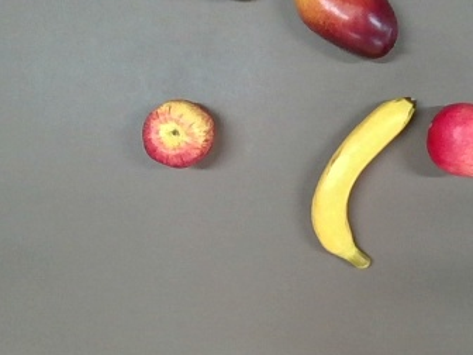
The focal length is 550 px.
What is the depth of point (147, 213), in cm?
64.0
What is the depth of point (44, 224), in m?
0.65
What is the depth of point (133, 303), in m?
0.66
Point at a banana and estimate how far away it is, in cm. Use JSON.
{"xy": [392, 114], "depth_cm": 56.2}
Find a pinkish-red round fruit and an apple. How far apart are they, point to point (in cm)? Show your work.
Pinkish-red round fruit: pixel (468, 142), depth ≈ 52.6 cm
Apple: pixel (179, 128), depth ≈ 55.7 cm
Offset across the image ≈ 28.5 cm
Depth offset = 55.7 - 52.6 = 3.1 cm
Total distance = √(offset across the image² + depth offset²) = √(28.5² + 3.1²) = 28.7 cm
